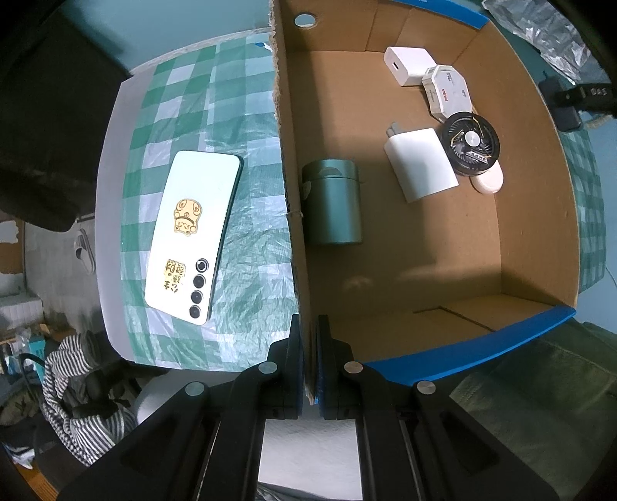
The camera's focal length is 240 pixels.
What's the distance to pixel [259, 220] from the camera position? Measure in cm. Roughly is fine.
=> 20 cm
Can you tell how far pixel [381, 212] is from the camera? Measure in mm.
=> 198 mm
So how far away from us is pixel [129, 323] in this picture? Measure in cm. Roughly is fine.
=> 20 cm
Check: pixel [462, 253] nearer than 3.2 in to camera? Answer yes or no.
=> no
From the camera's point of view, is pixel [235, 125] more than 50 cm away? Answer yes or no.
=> no
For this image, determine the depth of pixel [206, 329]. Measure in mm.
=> 204 mm
